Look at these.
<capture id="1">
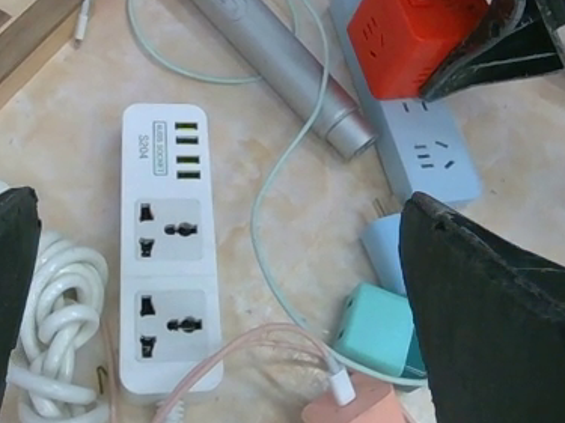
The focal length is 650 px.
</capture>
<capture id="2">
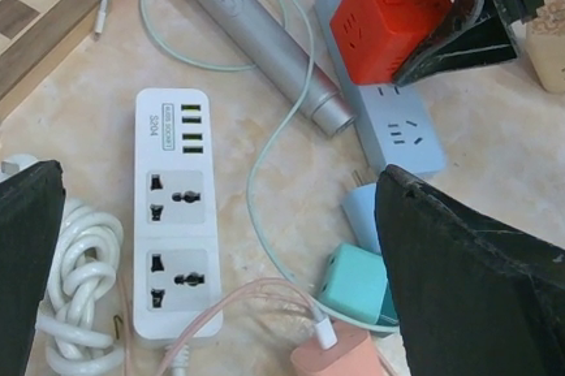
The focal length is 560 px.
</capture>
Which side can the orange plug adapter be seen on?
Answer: right
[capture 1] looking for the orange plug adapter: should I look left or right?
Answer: right
